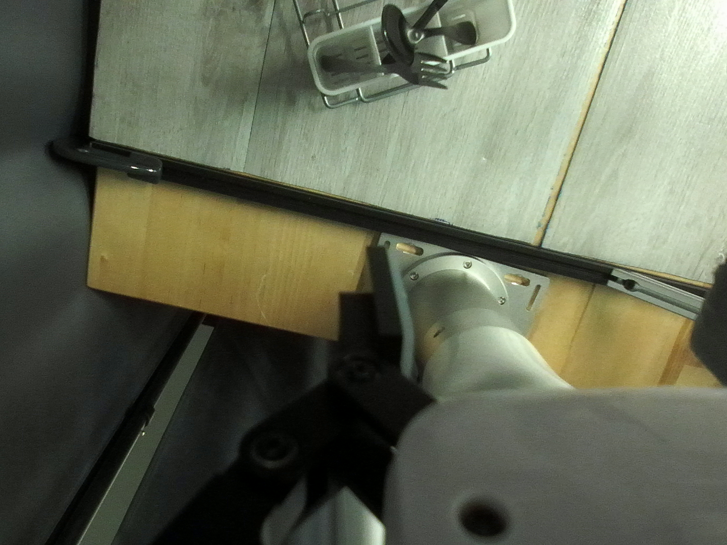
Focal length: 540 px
Q1. Camera-to-fork seen at (424, 68) range? Use centimetres.
A1. 39.7

Q2. Camera-to-spoon seen at (395, 32) range? Use centimetres.
A2. 37.6

Q3. Camera-to-spot at (236, 21) range? Use centimetres.
A3. 49.9

Q4. Camera-to-spot at (536, 363) range? Use centimetres.
A4. 36.2

Q5. Camera-to-spot at (151, 95) range? Use centimetres.
A5. 51.6

